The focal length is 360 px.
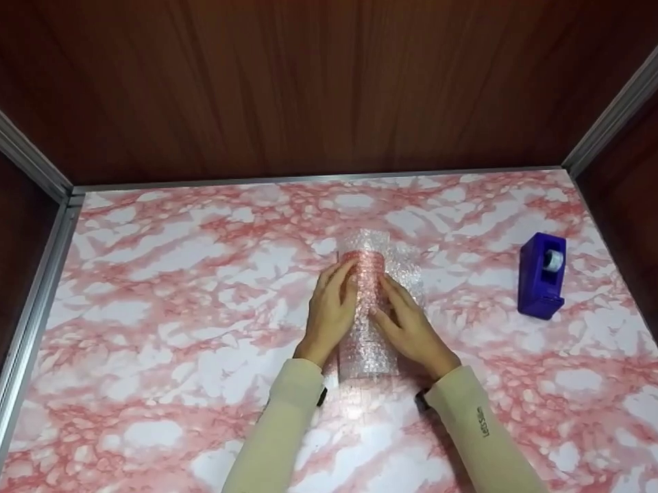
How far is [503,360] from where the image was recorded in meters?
0.63

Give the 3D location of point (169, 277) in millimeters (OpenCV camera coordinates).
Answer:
(-303, 58, 708)

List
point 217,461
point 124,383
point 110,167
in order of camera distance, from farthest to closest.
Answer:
point 110,167
point 124,383
point 217,461

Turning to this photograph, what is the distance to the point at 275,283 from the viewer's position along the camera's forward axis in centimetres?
69.9

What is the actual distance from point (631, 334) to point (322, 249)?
0.61 metres

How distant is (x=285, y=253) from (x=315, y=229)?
82 mm

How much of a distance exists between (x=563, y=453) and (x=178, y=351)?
25.89 inches

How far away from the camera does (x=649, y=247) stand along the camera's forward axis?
707mm

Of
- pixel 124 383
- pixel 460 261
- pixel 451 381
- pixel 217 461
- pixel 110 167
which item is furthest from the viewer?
pixel 110 167

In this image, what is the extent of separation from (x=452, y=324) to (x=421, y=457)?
22.8 cm

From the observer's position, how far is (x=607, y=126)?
0.75 m

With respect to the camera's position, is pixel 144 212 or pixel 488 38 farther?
pixel 144 212

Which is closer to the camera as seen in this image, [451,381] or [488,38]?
[451,381]

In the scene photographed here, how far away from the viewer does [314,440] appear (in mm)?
569

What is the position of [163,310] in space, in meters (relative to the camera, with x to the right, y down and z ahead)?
(-0.298, 0.116, 0.672)

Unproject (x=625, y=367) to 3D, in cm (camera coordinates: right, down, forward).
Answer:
(53.8, 21.9, 61.9)

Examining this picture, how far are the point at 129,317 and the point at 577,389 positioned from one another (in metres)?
0.80

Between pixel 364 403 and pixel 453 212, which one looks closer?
pixel 364 403

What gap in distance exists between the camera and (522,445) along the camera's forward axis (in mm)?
562

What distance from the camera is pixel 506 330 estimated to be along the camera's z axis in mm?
652

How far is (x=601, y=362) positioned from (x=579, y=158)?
490mm

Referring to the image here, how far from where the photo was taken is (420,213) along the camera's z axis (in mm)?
784

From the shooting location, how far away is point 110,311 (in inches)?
26.56
